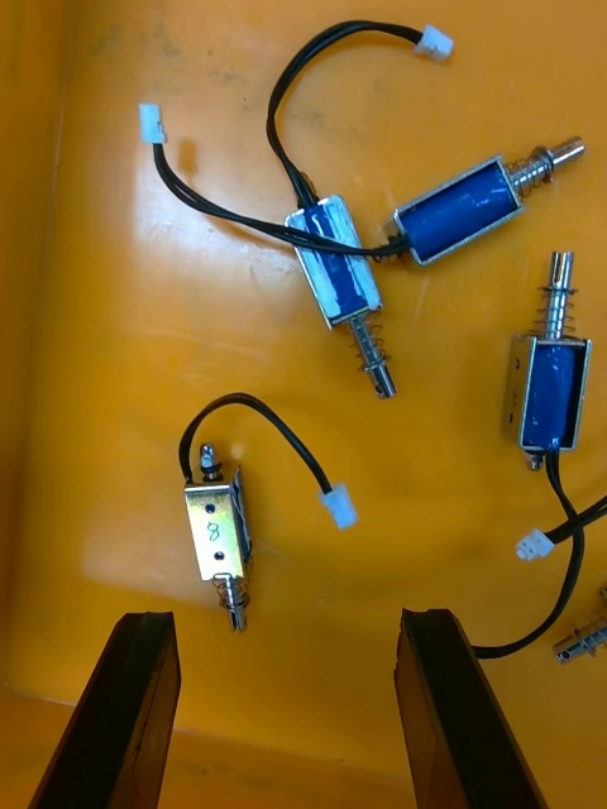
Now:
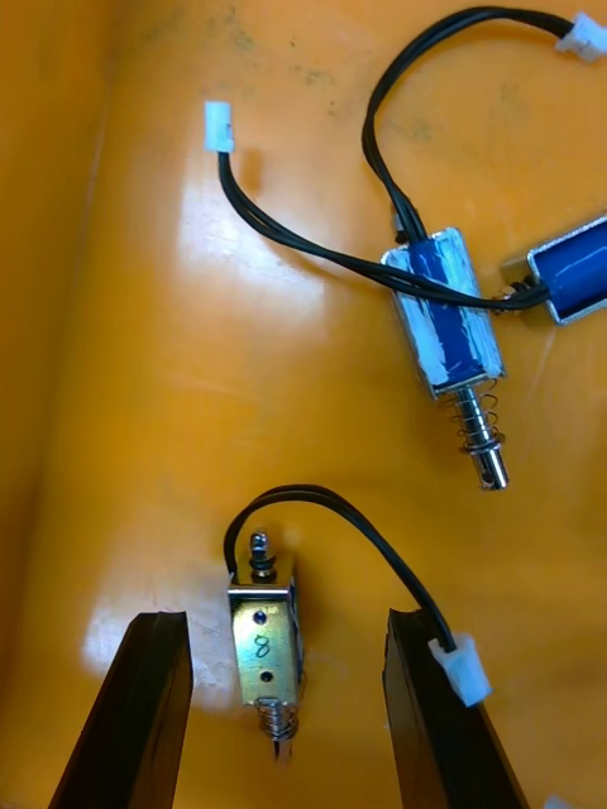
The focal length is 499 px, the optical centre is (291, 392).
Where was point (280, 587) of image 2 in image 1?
[224, 483]
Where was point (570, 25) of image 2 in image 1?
[421, 35]
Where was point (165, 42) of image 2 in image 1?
[107, 53]
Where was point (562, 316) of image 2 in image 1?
[423, 259]
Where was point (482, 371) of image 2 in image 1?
[366, 304]
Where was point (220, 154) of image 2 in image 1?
[155, 145]
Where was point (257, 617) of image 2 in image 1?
[208, 508]
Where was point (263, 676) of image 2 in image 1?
[216, 556]
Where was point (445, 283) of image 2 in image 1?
[333, 238]
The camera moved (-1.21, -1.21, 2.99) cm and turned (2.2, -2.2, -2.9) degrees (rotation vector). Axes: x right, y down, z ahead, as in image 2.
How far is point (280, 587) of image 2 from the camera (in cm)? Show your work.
Same point in image 1: (224, 483)
Lens distortion: small
Corrected for the turn = (224, 483) rotated by (-2.2, 2.2, 2.9) degrees = (238, 499)
Shift in y = 499 − 587 = -88 px
Pixels from centre = 499 − 392 = 107 px
Depth = (focal length × move down − pixels from centre × move ahead) / shift = (499 × (-1.21) − 107 × 2.99) / (-88) = (-603.79 − 319.93) / (-88) = -923.72 / (-88) = 10.5 cm
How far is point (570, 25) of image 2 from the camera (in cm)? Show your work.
Same point in image 1: (421, 35)
Lens distortion: small
Corrected for the turn = (421, 35) rotated by (-2.2, 2.2, 2.9) degrees = (455, 67)
Shift in x = 455 − 570 = -115 px
Pixels from centre = 455 − 291 = 164 px
Depth = (focal length × move right − pixels from centre × move ahead) / shift = (499 × (-1.21) − 164 × 2.99) / (-115) = (-603.79 − 490.36) / (-115) = -1094.15 / (-115) = 9.5 cm
